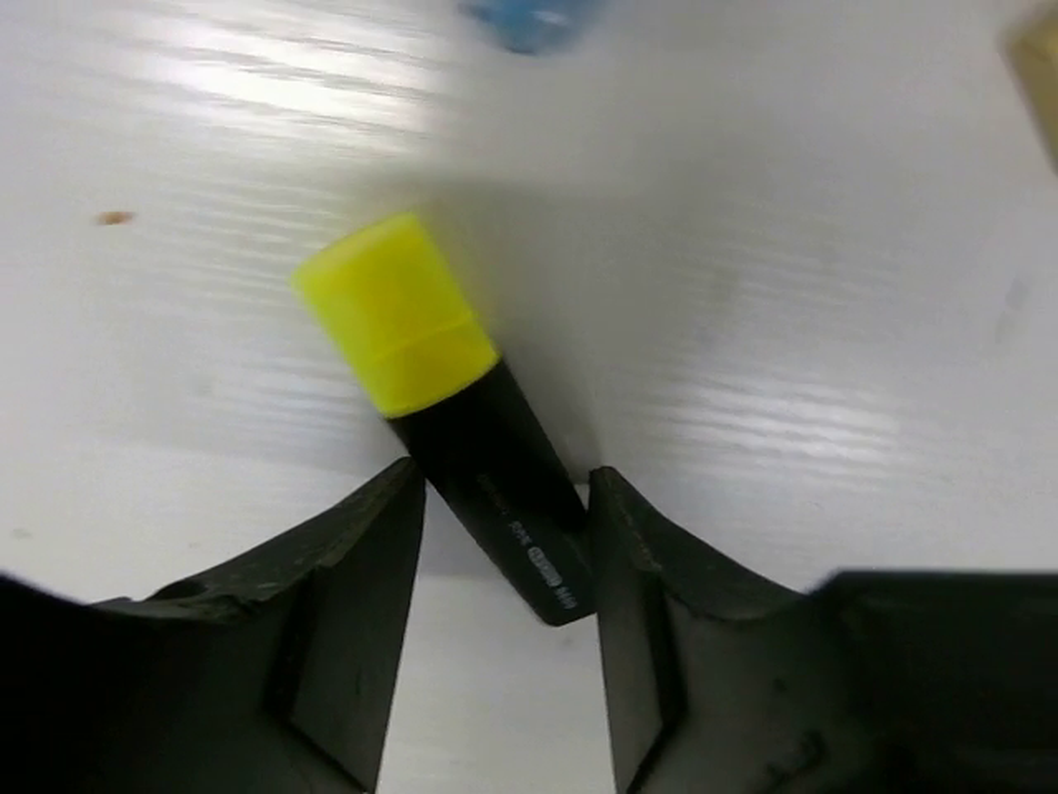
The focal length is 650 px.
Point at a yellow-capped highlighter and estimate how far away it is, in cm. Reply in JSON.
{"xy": [384, 293], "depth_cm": 11.3}
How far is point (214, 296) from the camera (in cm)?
12.7
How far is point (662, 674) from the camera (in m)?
0.068
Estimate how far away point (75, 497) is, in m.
0.149
